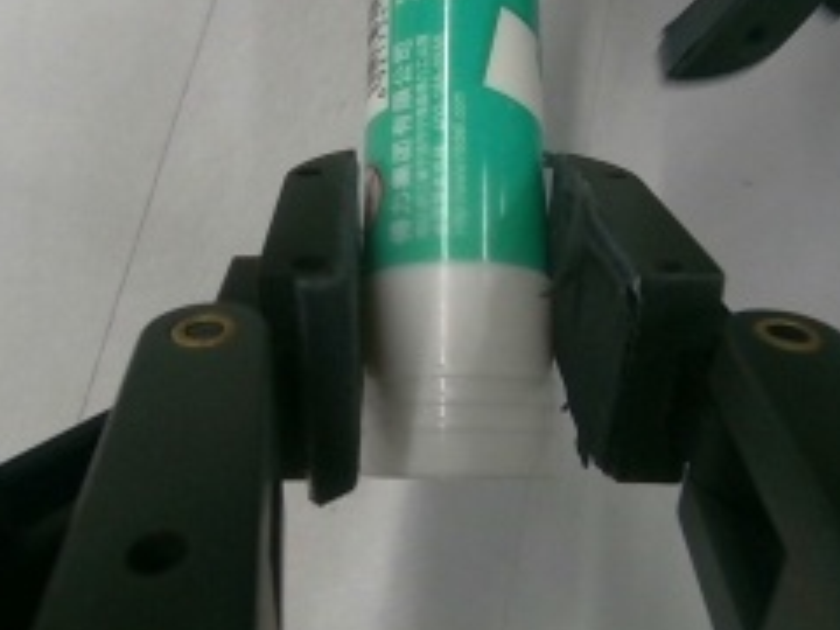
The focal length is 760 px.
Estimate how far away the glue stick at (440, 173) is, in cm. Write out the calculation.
Real size ≈ 2.0 cm
Edges: (369, 173), (540, 173)
Size in pixels = 540 − 369 = 171 px
Depth = focal length × real size ÷ size in pixels = 760 × 2.0 ÷ 171 = 8.9 cm
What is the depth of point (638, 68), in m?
0.17
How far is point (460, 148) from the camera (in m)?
0.09
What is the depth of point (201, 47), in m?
0.18
